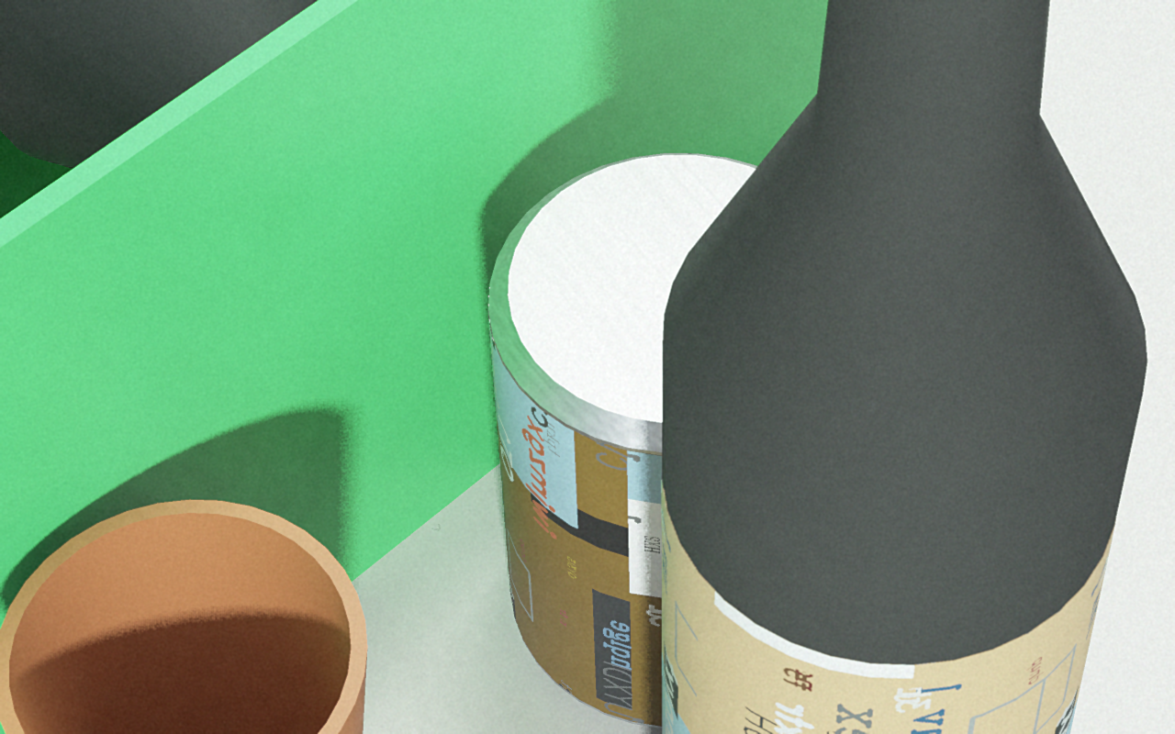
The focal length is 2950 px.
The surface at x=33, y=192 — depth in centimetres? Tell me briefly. Estimated at 72.6 centimeters.
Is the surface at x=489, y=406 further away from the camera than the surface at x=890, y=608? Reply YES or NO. YES
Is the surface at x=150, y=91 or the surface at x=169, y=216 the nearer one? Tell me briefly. The surface at x=169, y=216 is closer to the camera.
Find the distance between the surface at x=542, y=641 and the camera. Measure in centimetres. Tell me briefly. Roughly 62.9 centimeters.
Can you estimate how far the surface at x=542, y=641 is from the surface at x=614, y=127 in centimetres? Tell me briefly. Best guess: 11.1 centimeters.
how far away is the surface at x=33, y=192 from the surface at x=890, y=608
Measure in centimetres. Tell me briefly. Somewhere around 33.7 centimeters.
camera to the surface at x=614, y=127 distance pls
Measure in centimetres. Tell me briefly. It's 62.6 centimeters away.
